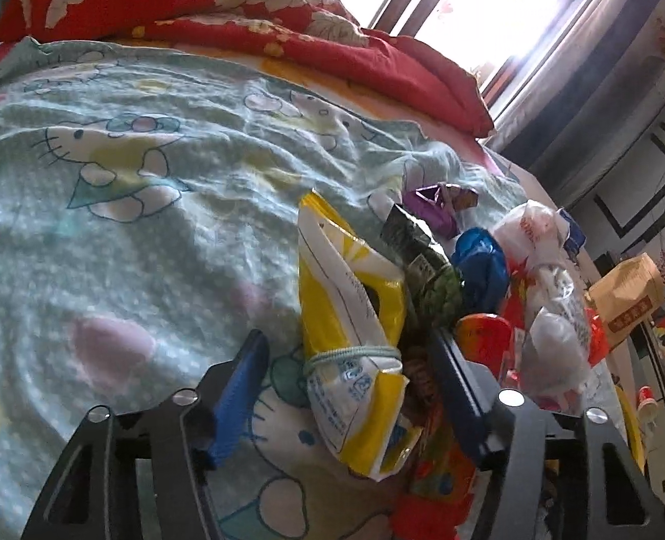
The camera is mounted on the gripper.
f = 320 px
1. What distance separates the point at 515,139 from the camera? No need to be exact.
1517 mm
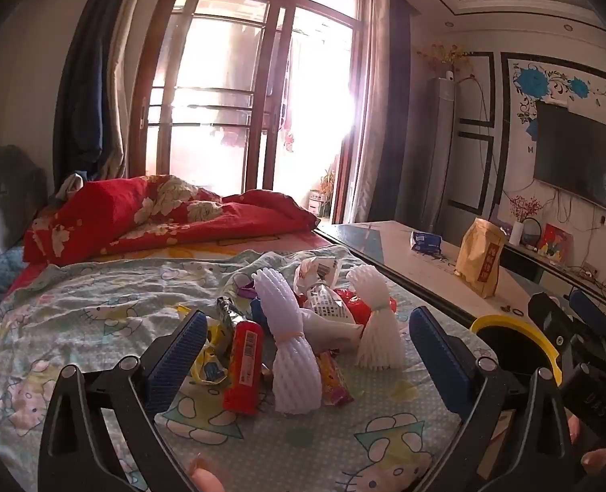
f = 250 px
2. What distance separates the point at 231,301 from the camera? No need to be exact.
314 mm
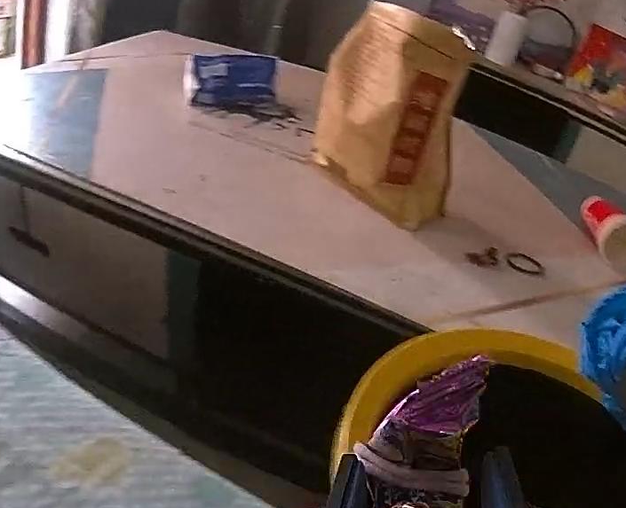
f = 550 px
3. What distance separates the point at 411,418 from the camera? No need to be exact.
112 mm
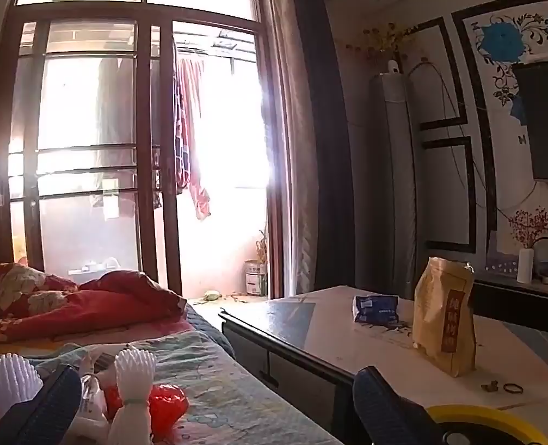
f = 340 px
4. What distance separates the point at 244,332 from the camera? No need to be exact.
1072 mm
